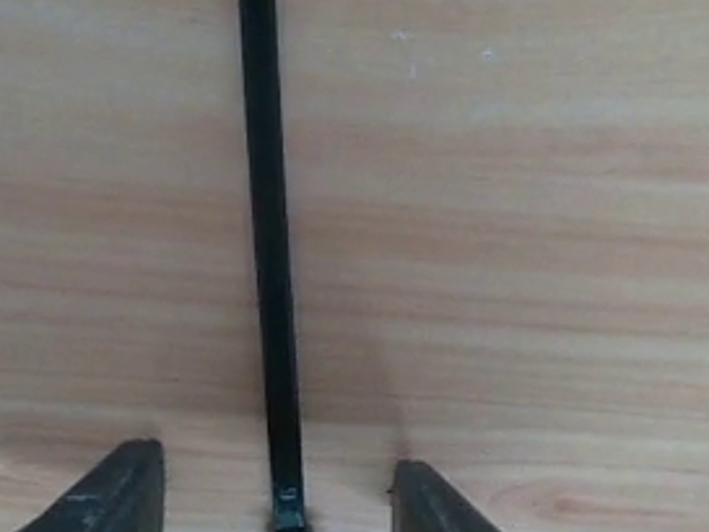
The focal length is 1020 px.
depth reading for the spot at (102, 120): 14 cm
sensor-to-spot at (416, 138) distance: 14 cm
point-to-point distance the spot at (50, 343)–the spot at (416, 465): 5 cm
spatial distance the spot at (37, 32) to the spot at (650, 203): 9 cm
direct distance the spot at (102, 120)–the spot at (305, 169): 3 cm
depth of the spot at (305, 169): 14 cm
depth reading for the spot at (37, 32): 13 cm
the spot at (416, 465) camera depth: 14 cm
